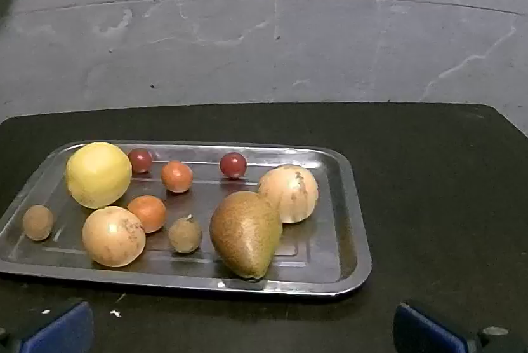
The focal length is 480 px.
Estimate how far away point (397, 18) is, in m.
0.53
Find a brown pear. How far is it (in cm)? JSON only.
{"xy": [244, 222], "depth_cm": 31.7}
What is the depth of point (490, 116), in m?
0.56
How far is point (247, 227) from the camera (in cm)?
31.5
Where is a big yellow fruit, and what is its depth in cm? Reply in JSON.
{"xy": [99, 170], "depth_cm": 37.7}
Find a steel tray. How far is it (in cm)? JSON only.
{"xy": [321, 259], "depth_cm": 34.6}
